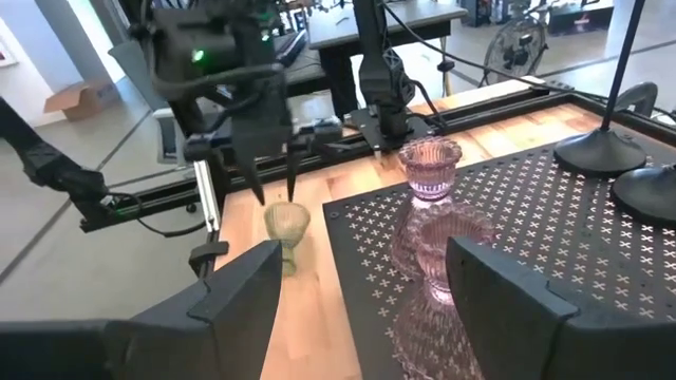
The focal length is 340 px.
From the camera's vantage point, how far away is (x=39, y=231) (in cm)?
238.5

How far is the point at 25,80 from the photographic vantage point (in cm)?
421.1

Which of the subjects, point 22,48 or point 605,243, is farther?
point 22,48

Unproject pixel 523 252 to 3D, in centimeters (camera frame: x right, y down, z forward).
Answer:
(14.0, 4.6, 25.2)

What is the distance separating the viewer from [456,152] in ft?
0.697

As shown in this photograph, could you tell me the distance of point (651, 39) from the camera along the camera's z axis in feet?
9.723

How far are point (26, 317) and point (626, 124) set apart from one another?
2.460 metres

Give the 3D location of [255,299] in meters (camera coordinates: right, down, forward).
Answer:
(-0.018, 0.024, 0.077)

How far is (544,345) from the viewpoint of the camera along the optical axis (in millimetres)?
64

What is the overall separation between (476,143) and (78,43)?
569.4cm

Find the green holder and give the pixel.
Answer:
(285, 234)

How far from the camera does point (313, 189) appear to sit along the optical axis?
62.1 centimetres

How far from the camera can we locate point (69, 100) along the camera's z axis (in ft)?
14.222

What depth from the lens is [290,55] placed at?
1.160 m

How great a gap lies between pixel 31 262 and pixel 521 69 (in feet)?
11.781

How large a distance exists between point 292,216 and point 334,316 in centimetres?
16.9

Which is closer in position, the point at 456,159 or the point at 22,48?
the point at 456,159

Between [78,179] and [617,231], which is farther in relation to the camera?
[78,179]
